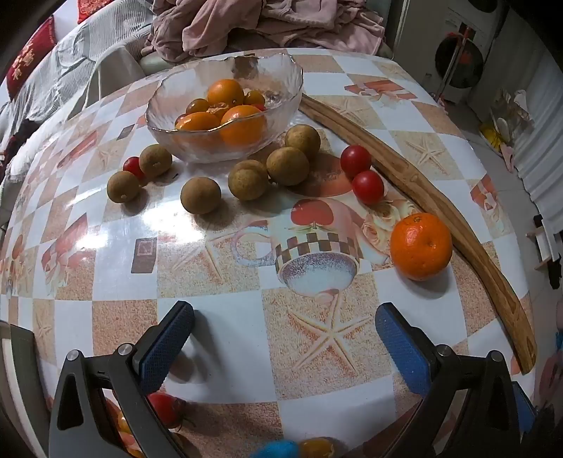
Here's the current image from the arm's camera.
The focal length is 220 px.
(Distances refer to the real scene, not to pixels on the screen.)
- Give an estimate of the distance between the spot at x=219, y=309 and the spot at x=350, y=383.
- 8.3 centimetres
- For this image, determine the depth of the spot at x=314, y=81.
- 20.6 centimetres
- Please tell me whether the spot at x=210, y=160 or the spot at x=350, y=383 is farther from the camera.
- the spot at x=210, y=160
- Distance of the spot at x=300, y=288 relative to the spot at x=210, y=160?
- 10.4 centimetres
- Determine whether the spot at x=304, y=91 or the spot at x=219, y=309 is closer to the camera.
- the spot at x=219, y=309
